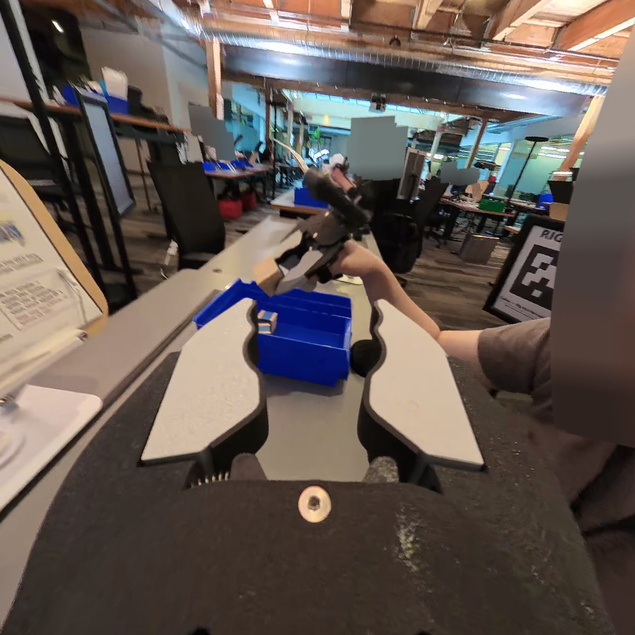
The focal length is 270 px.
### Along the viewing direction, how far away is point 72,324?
approx. 0.348 m

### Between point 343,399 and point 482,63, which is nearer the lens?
point 343,399

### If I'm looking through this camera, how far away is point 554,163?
approx. 4.996 m

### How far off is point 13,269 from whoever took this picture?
approx. 0.299 m

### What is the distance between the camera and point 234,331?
approx. 0.101 m

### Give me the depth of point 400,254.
approx. 2.207 m

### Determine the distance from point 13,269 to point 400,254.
approx. 2.216 m

